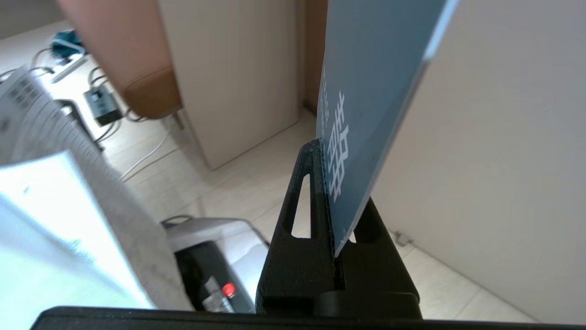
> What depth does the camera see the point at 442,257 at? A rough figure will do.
Approximately 32 in.
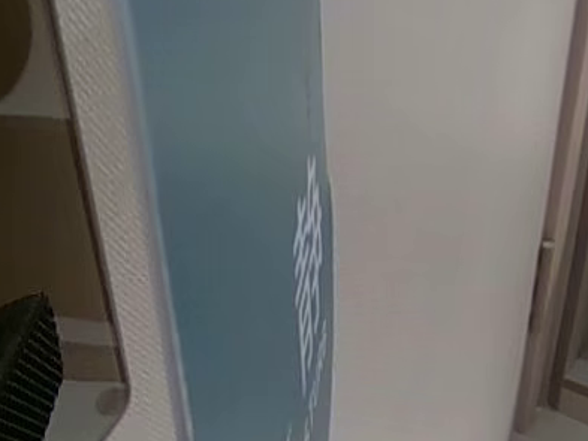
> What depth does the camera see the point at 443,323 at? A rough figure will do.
Approximately 24 in.
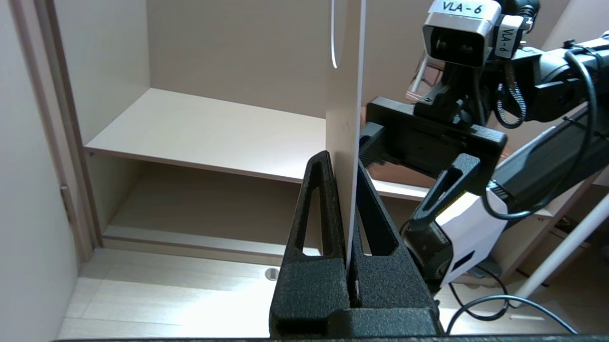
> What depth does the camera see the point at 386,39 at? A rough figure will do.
Approximately 46 in.
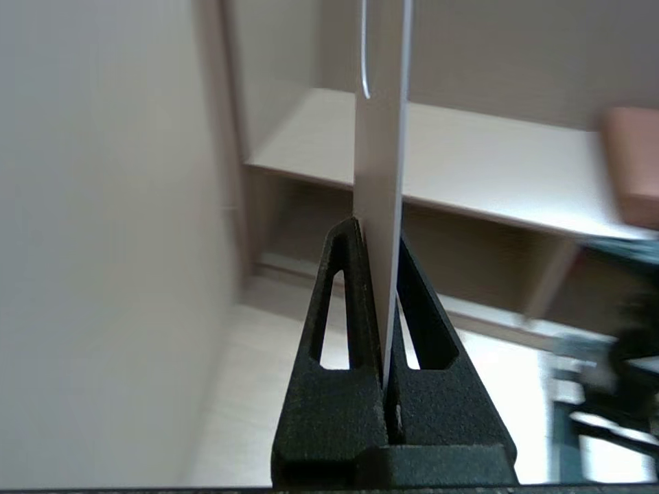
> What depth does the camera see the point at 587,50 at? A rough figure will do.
Approximately 46 in.
